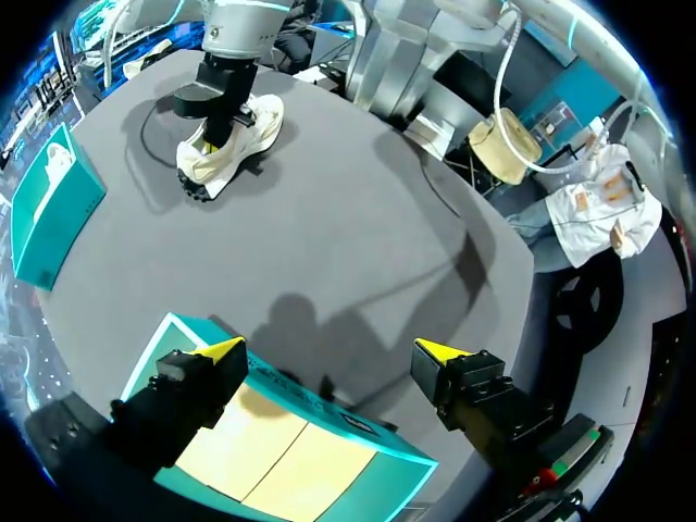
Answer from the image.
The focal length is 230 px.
> distance camera the shoe at (231, 140)
Measure in centimeters. Tell me briefly.
Maybe 31.3 cm.
> Am I right that the spot at pixel (335, 215) is closer to the camera than the spot at pixel (243, 250), or not?
nope
> By how much does the camera's distance to the spot at pixel (430, 334) exceed its distance to the spot at pixel (210, 92), in centimeters? Tell me briefly.
It's 19.6 cm deeper.
> Depth estimate for the spot at pixel (468, 300), please. Measure in centimeters. Tell me briefly.
Estimated at 43.5 cm.
> please estimate depth for the spot at pixel (235, 350)
Measure in centimeters. Tell me briefly.
That's 9.5 cm.
> Depth of the spot at pixel (263, 432) from the viewer, in centimeters? Tell me briefly.
Its depth is about 27.0 cm.
